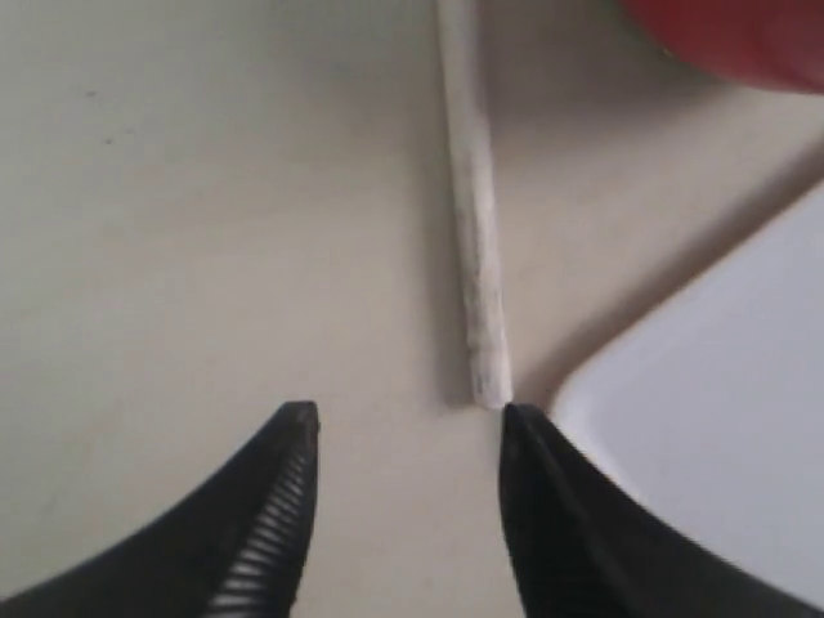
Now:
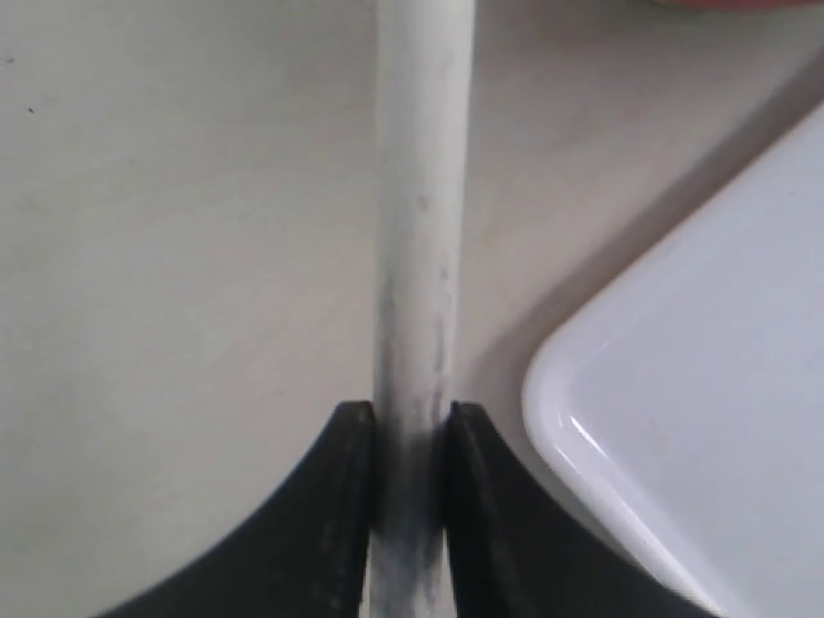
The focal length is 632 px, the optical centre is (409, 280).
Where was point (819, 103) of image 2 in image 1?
out of view
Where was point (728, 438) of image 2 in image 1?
[732, 462]
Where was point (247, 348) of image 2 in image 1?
[302, 366]
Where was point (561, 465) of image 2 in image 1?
hidden
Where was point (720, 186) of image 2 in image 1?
[744, 237]
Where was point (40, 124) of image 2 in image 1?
[119, 156]
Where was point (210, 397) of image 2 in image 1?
[267, 408]
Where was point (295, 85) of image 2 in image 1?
[357, 130]
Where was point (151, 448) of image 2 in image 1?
[212, 451]
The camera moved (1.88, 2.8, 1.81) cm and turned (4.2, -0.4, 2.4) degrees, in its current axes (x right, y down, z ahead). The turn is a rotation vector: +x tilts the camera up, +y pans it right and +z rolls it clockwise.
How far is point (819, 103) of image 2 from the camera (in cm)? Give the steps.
Same point in image 1: out of view, so can't triangulate
Depth by eye ~ 21.0 cm
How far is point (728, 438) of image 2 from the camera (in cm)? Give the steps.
Same point in image 1: (732, 462)
Lens distortion: small
Without the rotation = (732, 462) rotated by (-4.2, 0.4, -2.4) degrees = (754, 500)
Shift in y = 500 - 438 = 62 px
Pixels from centre = 500 - 280 = 220 px
Depth = (focal length * move down - pixels from centre * move ahead) / shift = (632 * 2.8 - 220 * 1.81) / 62 = (1769.6 - 398.2) / 62 = 1371.4 / 62 = 22.1 cm
